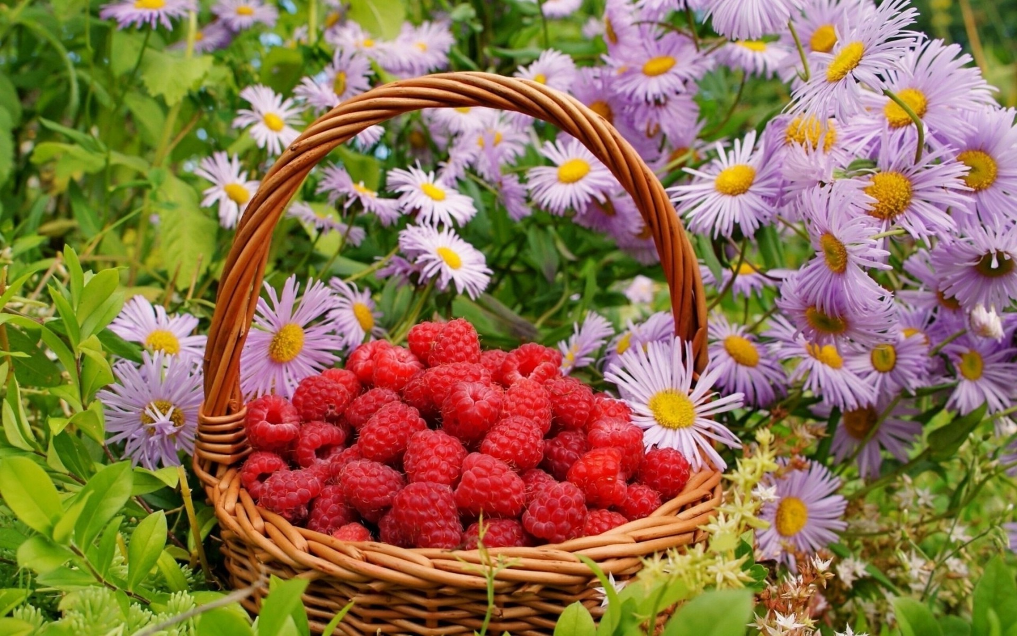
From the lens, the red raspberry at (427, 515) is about 416 millimeters away.
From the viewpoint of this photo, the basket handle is 458 millimeters away.
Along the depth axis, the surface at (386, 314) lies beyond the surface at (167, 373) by 86 millimeters.
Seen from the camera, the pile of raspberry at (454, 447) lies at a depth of 441 millimeters.
